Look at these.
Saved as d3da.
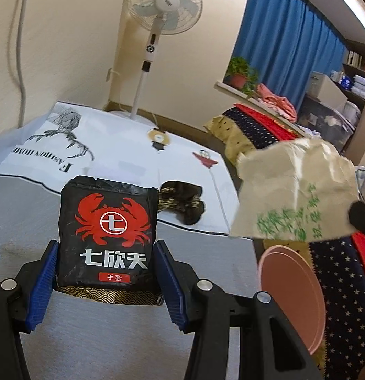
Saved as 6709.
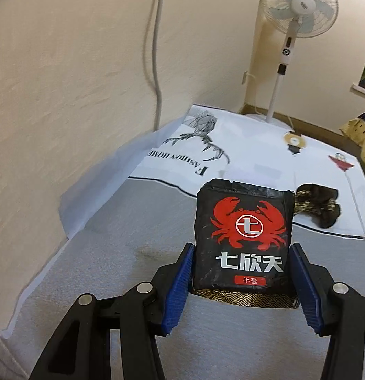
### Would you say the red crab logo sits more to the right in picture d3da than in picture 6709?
no

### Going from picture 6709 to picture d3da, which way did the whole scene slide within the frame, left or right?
left

